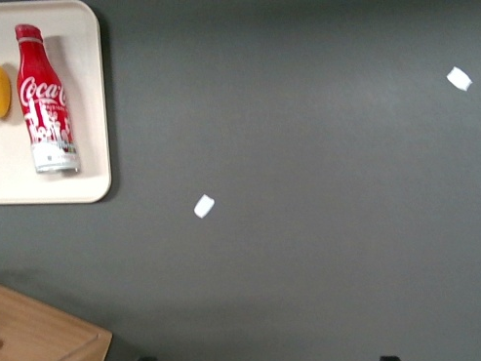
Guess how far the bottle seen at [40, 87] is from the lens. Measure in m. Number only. 0.482
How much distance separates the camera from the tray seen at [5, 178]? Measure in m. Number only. 0.542
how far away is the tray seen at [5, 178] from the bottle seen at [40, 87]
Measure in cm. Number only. 15.4
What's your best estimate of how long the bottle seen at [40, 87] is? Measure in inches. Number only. 7.4
